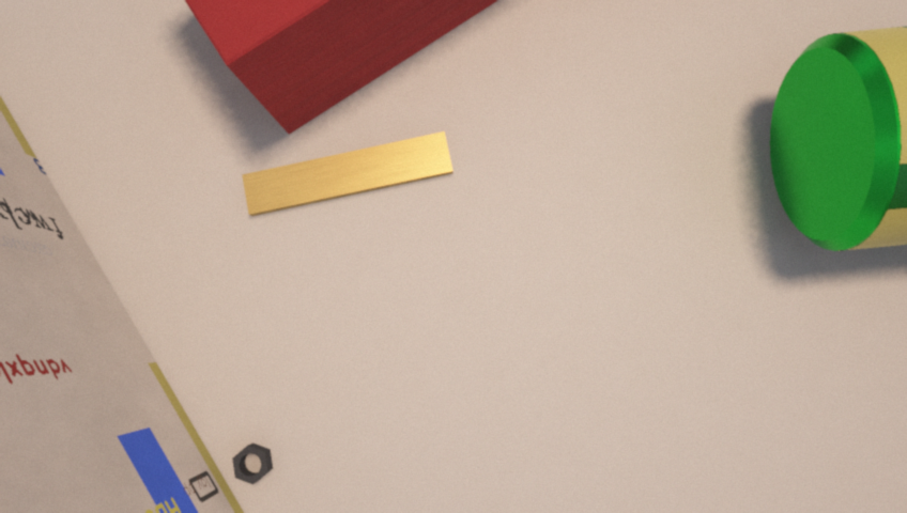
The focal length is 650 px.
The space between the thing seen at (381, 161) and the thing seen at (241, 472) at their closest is 9 cm.
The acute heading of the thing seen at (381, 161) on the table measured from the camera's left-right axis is 12 deg.
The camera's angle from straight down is 8 deg.
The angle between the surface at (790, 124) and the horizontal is 90 deg.
